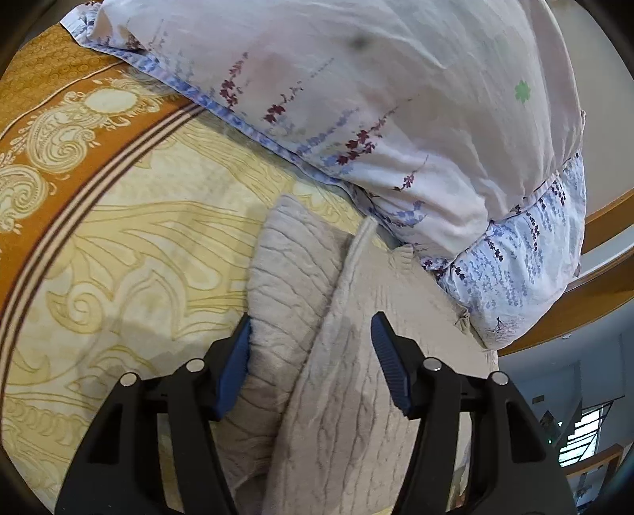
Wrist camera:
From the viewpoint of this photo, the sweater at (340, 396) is 11.3 centimetres away.
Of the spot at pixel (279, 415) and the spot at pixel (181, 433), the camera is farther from the spot at pixel (279, 415).
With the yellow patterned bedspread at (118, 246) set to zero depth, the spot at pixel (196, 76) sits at 3.2 centimetres.
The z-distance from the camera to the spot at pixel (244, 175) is 15.8 centimetres.
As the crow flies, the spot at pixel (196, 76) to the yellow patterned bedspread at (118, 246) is 12.6 centimetres.
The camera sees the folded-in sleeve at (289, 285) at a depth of 12.4 centimetres.
